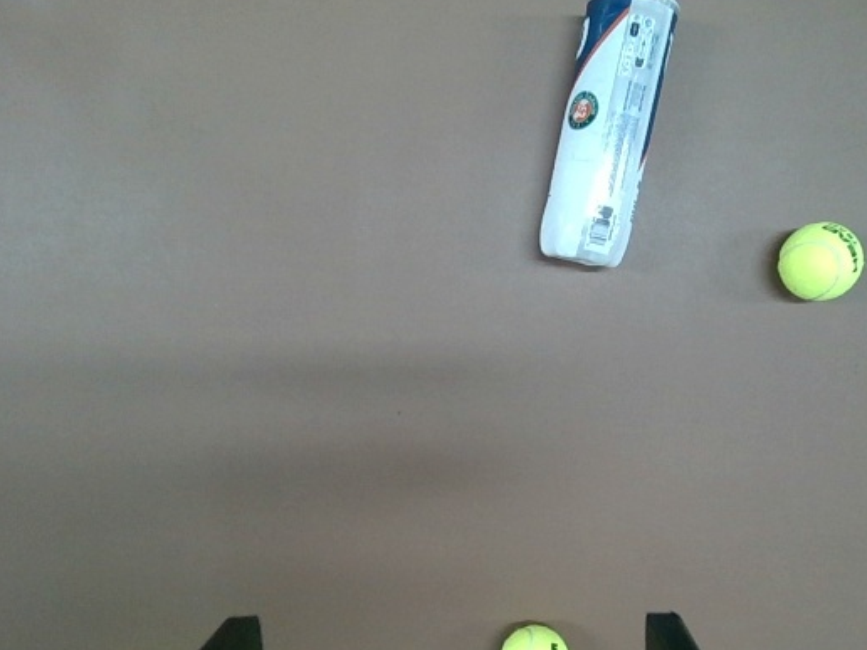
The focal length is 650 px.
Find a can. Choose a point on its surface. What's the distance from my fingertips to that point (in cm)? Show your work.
Where the fingertips would meet: at (455, 623), depth ≈ 16.4 cm
Can: at (630, 22), depth ≈ 50.0 cm
Ahead = object depth - fingertip depth = 50.0 - 16.4 = 33.6 cm
Right of the fingertips ≈ 11.4 cm
Down from the fingertips ≈ -34.2 cm
Total distance = √(ahead² + right² + down²) = √(33.6² + 11.4² + (-34.2)²) = 49.3 cm
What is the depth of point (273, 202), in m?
0.594
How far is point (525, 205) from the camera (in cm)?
59.0
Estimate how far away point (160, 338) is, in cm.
61.8
